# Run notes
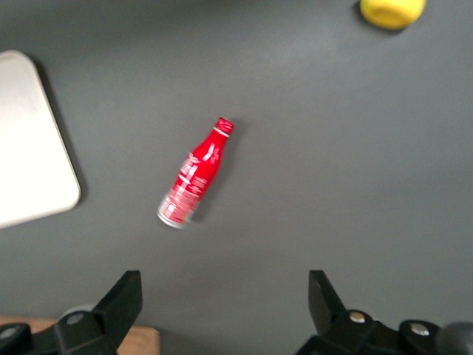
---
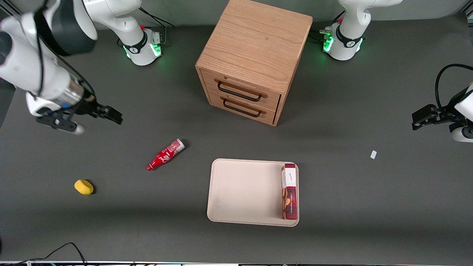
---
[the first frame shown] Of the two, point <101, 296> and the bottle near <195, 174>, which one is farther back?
Point <101, 296>.
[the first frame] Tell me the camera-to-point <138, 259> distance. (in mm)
500 millimeters.
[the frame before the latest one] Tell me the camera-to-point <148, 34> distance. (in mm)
443 millimeters.
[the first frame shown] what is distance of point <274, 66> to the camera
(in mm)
441 millimeters.
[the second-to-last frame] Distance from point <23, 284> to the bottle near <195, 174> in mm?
395 millimeters.
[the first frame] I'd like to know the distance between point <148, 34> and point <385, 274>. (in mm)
556 millimeters.
